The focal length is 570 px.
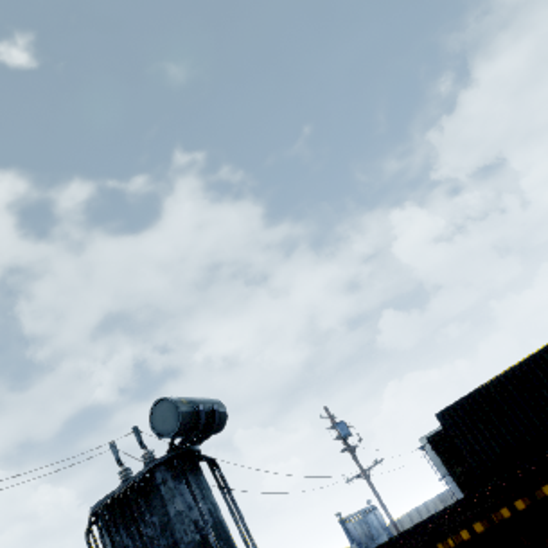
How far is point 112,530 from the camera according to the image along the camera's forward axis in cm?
1167

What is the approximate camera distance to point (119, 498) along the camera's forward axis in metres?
11.6

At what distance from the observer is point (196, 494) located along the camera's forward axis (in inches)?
444

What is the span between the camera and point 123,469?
12.1 m

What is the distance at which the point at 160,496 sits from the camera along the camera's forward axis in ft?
37.1

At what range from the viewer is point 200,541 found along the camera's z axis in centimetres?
1079

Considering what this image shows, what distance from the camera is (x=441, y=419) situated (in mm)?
23845

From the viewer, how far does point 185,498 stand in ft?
36.6

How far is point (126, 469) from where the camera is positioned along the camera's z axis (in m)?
12.3
